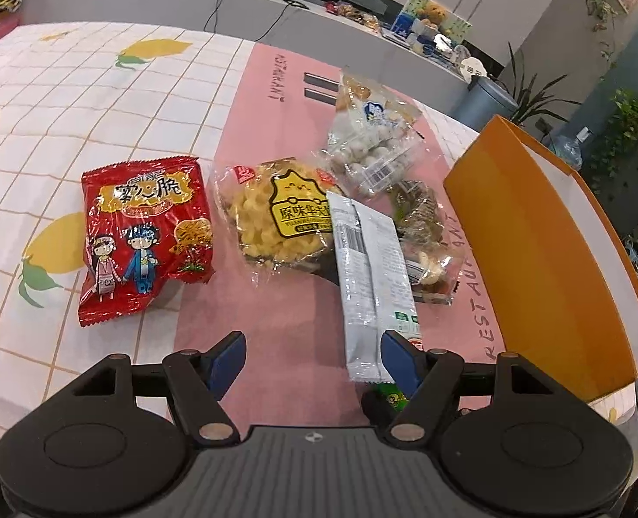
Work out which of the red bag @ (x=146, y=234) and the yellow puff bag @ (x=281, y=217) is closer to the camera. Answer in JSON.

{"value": "red bag"}

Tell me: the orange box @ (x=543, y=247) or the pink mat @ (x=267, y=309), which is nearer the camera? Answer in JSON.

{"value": "pink mat"}

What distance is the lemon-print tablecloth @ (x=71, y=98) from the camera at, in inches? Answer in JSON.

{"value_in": 9.1}

